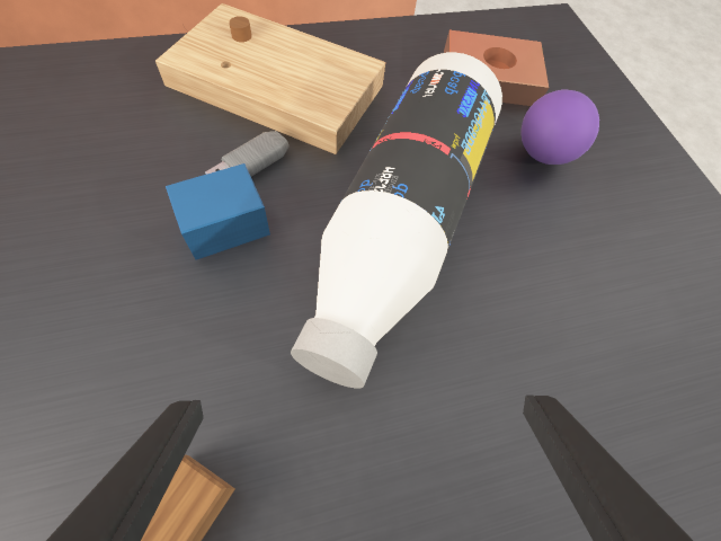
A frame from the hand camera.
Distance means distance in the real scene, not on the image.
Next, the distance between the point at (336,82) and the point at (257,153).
7 centimetres
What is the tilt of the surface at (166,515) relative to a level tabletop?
0°
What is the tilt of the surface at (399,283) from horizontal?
44°
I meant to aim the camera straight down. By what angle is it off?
29°
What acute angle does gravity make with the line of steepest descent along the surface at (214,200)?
90°
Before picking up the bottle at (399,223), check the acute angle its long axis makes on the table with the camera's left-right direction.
67°
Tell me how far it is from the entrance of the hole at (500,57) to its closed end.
1 centimetre
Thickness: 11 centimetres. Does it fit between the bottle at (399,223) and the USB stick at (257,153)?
Nope
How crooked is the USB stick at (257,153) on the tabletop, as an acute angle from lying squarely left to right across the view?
44°
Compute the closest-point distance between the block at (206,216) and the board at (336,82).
5 centimetres
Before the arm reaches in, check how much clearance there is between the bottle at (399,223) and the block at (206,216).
3 centimetres
